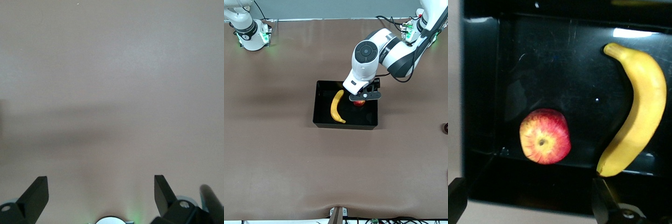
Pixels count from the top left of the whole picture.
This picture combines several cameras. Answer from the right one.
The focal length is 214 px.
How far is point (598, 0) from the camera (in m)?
0.202
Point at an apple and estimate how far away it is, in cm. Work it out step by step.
Position in the image: (545, 136)
Opposite edges: (520, 140), (569, 132)
Apparent size = √((569 − 520)² + (140 − 132)²) = 50 px
Physical size ≈ 6.2 cm
Distance from the camera = focal length × physical size ÷ apparent size = 214 × 6.2 ÷ 50 = 26.5 cm
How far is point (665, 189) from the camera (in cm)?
30.2
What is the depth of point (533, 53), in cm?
30.0
